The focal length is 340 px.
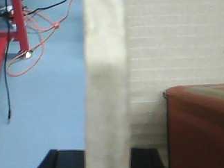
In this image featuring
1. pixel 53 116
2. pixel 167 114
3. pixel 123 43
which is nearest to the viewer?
pixel 123 43

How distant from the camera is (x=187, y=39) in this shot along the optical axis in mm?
252

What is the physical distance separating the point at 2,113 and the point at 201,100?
108.2cm

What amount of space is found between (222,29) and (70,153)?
0.18m

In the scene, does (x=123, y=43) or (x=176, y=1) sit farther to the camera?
(x=176, y=1)

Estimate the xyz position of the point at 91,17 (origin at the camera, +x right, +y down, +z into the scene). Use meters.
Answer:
(-0.004, -0.014, 0.073)

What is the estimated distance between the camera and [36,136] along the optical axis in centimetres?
109.7

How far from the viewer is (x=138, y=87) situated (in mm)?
252

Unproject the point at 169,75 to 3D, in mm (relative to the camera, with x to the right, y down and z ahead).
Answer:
(42, -6, 250)

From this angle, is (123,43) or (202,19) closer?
(123,43)

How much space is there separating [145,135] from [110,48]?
18.6cm

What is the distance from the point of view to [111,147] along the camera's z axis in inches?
2.80

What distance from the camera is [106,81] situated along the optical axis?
0.07 meters

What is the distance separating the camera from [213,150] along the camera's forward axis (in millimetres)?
144

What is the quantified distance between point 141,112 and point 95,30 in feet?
0.60

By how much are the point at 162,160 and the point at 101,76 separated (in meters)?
0.18

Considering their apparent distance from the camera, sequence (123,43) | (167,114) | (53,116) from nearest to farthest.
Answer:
(123,43) → (167,114) → (53,116)

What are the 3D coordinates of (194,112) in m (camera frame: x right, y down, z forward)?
(0.036, 0.012, 0.154)

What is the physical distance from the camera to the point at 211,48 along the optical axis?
25.3 centimetres

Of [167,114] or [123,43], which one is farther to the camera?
[167,114]

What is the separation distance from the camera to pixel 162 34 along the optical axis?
0.825 feet

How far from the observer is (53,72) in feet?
4.15
